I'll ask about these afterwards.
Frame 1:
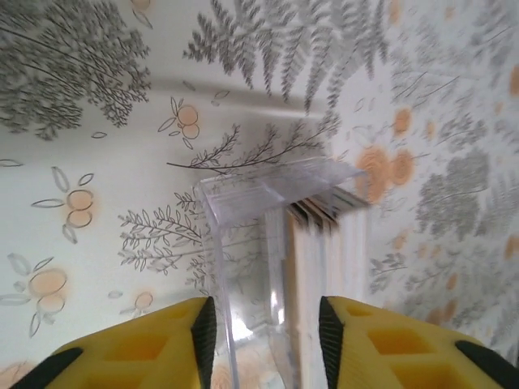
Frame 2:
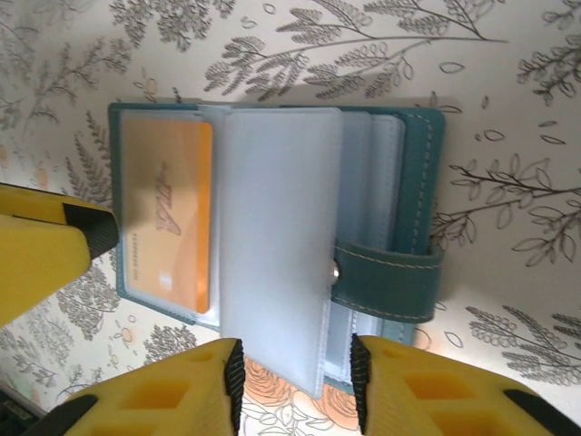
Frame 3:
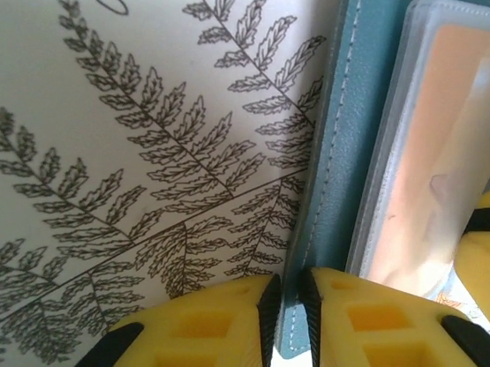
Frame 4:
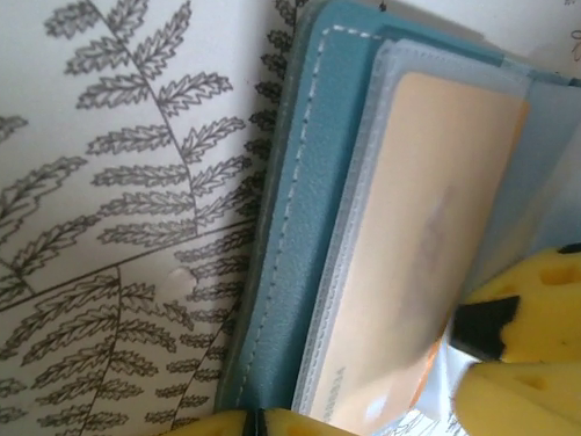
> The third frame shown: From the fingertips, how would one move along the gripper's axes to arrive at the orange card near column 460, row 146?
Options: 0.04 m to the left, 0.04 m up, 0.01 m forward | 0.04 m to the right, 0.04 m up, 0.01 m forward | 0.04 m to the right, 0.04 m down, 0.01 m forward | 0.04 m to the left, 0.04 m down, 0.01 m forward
0.04 m to the right, 0.04 m up, 0.01 m forward
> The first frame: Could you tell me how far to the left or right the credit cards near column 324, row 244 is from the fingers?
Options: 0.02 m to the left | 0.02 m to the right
0.02 m to the right
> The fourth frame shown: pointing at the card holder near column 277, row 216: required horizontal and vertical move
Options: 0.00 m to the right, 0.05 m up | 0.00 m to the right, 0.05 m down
0.00 m to the right, 0.05 m up
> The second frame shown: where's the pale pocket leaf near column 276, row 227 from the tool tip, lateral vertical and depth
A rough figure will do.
0.01 m to the left, 0.02 m up, 0.04 m forward
